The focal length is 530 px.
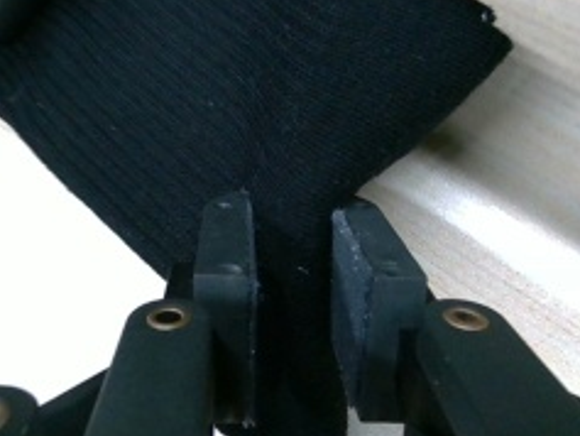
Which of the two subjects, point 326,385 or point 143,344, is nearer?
point 143,344

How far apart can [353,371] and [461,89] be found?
4.9 cm

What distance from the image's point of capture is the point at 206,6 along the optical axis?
0.356 feet

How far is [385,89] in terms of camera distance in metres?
0.093

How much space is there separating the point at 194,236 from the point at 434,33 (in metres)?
0.057

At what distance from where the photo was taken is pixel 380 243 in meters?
0.080

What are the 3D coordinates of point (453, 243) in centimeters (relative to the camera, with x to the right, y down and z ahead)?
(3.4, 0.5, 11.5)

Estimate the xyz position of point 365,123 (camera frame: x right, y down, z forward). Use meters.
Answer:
(0.013, -0.016, 0.093)

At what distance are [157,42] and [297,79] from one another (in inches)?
1.43

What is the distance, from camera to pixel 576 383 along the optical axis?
0.108 m

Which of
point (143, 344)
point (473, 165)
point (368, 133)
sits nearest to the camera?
point (143, 344)

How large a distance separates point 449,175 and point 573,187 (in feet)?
0.078

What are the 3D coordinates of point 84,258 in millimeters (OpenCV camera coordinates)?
(-52, 10, 131)

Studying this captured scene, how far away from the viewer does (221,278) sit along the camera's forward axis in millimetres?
71

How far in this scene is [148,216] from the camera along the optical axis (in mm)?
107

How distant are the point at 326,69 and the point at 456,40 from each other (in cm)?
2.2

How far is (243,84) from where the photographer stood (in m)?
0.104

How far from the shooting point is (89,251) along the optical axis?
13.1cm

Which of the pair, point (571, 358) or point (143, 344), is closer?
point (143, 344)

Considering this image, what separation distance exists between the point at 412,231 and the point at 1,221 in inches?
4.19

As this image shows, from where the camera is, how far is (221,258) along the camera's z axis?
7.5 centimetres

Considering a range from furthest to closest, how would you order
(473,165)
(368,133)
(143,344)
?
(473,165)
(368,133)
(143,344)
